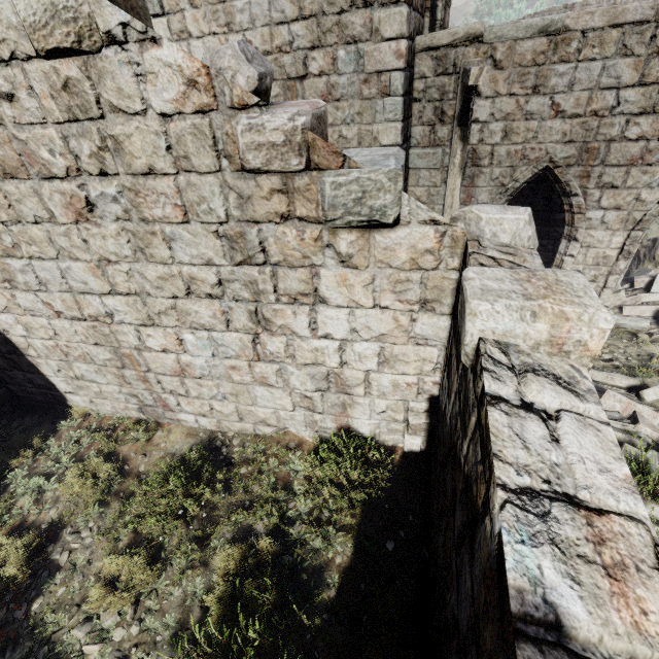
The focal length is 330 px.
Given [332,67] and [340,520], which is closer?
[340,520]

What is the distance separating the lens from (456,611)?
198 centimetres

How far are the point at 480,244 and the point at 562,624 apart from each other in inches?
97.8

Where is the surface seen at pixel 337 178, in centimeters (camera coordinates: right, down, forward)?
(7, -129, 281)

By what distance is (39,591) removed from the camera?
410cm

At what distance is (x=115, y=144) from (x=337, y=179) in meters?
2.19

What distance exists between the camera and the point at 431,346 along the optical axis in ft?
12.3

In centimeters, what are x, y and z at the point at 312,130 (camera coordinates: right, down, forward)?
(-15, -173, 286)

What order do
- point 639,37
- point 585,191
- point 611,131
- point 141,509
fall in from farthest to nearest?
point 585,191, point 611,131, point 639,37, point 141,509

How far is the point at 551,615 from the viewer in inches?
43.5

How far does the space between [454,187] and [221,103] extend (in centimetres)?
505

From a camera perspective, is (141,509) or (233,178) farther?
(141,509)

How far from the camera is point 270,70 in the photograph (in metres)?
2.94

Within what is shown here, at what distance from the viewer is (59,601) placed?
156 inches

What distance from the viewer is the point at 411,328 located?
3678 mm

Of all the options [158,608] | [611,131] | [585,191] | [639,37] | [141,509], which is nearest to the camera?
[158,608]

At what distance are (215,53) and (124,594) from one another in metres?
5.68

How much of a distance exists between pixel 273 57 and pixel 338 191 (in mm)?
5623

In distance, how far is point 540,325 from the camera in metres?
1.89

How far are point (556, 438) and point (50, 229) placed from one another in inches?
208

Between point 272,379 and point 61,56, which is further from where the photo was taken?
point 272,379

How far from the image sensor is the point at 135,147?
313 centimetres

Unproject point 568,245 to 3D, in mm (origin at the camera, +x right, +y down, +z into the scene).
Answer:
(5392, -1890, 7422)
